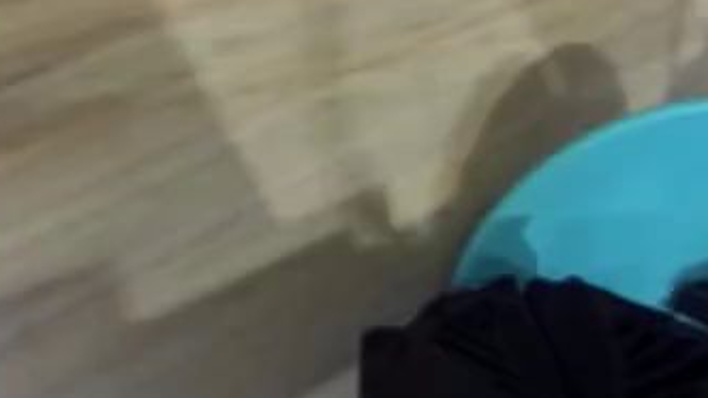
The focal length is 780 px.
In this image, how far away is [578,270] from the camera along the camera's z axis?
0.200 meters

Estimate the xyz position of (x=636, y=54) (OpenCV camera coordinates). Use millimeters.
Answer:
(87, -44, 244)

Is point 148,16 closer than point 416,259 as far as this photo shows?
Yes

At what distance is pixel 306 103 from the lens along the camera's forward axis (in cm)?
15.4

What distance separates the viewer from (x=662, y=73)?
0.261 metres

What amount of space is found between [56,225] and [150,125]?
0.89 inches

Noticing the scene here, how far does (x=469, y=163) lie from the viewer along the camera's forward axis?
0.651 feet

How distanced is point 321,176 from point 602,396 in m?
0.071

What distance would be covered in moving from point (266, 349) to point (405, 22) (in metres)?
0.076

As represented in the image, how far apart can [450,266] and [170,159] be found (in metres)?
0.089

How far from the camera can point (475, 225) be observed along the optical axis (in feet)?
0.666

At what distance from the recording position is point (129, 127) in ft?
0.420

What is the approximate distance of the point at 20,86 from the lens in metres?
0.114

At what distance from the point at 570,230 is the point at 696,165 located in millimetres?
36

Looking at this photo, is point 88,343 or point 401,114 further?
point 401,114

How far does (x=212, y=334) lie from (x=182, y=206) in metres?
0.030

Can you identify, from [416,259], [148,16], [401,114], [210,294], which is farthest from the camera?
[416,259]

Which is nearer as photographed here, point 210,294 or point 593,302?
point 210,294

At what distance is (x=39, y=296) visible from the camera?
0.414 ft

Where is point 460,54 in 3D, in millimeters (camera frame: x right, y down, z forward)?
(25, -33, 183)

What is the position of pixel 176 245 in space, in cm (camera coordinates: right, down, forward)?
(-3.3, 0.8, 14.2)

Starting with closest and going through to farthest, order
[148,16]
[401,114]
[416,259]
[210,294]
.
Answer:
[148,16]
[210,294]
[401,114]
[416,259]

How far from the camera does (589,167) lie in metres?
0.191
